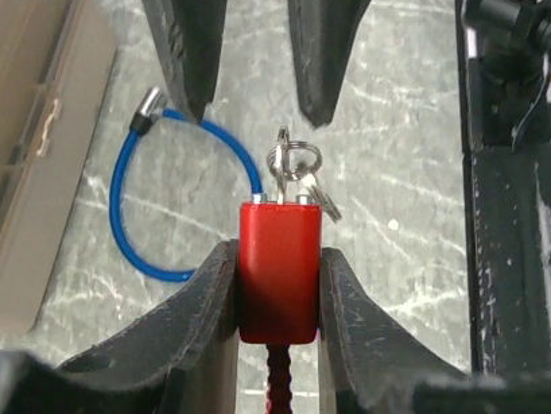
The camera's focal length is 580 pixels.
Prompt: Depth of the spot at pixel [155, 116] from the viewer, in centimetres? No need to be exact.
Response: Roughly 72 cm.

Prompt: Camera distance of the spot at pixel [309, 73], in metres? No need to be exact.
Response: About 0.13 m.

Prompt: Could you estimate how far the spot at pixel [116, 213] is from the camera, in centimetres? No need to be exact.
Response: Its depth is about 68 cm.

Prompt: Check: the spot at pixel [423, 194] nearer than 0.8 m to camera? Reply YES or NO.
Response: YES

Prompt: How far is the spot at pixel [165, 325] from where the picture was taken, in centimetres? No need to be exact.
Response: 9 cm, roughly.

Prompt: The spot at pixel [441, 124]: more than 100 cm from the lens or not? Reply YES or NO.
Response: NO

